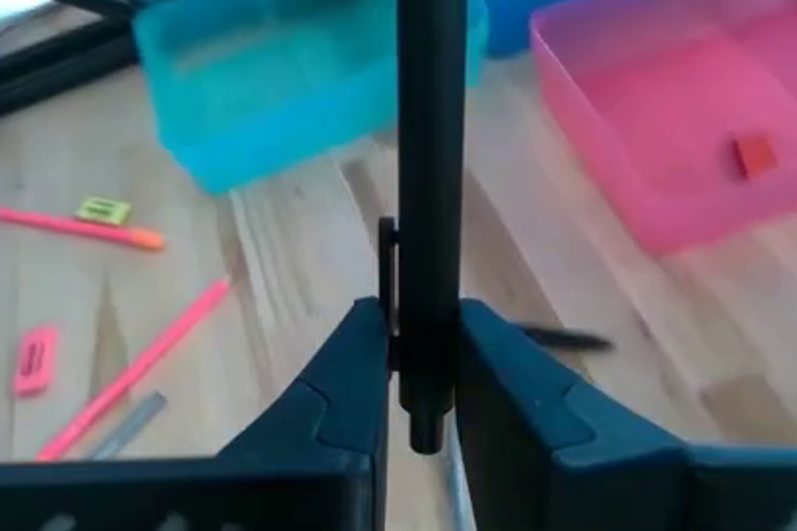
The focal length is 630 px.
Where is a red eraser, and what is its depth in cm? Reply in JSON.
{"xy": [35, 356], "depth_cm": 43.9}
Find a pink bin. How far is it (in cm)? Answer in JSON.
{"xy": [792, 37], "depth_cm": 46.9}
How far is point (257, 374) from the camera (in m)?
0.400
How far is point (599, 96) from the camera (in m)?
0.476
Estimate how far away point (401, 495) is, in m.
0.340
